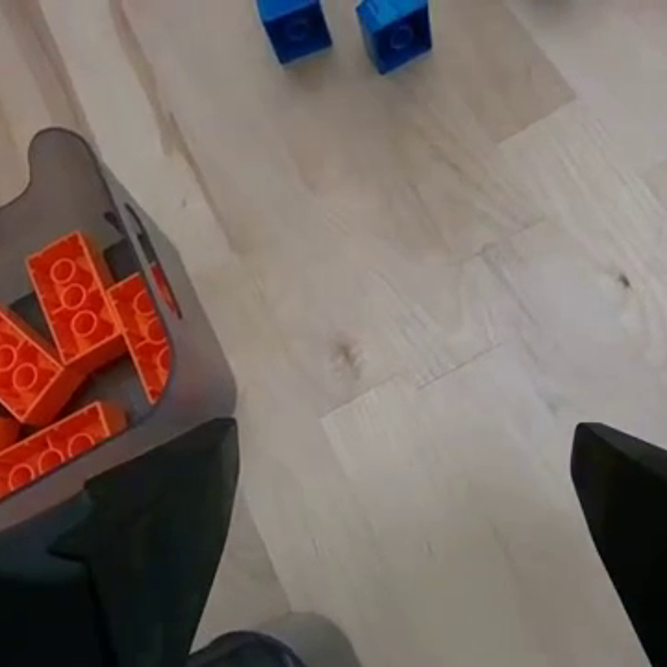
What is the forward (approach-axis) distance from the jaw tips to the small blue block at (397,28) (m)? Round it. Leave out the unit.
0.25
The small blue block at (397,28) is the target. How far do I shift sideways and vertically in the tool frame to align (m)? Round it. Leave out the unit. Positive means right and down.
[0.01, -0.10]
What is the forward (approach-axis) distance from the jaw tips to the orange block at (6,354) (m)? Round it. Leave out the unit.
0.18
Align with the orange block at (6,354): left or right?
left
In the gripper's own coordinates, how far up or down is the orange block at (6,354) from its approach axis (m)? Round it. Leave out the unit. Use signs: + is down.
0.06
